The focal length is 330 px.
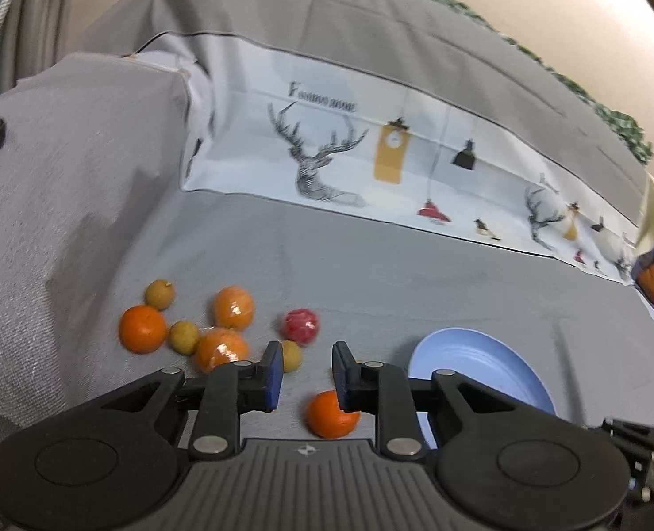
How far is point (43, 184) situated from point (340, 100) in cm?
53.7

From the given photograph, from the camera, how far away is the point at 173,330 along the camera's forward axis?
0.240 meters

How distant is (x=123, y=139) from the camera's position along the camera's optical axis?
0.203m

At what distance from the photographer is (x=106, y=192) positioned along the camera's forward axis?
0.174m

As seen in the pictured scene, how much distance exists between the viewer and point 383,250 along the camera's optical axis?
47.7 cm

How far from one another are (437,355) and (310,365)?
139 mm

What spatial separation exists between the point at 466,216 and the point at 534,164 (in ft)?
0.822

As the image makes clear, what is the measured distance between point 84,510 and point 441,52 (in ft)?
2.446

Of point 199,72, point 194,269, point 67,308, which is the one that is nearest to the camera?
point 67,308

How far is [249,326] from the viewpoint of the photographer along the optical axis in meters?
0.293

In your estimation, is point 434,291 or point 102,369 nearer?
point 102,369

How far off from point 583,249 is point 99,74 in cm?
122.1

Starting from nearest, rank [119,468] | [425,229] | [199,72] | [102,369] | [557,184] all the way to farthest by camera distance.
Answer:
[119,468] → [102,369] → [199,72] → [425,229] → [557,184]

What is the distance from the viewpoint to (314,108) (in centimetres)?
55.1

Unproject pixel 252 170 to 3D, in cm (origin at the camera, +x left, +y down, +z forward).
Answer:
(12.5, -16.1, 53.5)

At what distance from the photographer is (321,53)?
1.668 ft

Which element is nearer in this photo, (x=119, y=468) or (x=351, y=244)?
(x=119, y=468)

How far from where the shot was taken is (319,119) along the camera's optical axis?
56.2 centimetres

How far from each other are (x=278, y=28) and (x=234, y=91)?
146 millimetres

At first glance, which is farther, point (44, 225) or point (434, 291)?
point (434, 291)

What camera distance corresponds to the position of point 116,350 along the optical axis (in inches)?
8.50

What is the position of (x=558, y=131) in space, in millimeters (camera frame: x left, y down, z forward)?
(-608, -350, 650)

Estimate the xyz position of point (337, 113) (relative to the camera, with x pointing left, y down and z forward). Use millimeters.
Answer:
(-22, -281, 568)
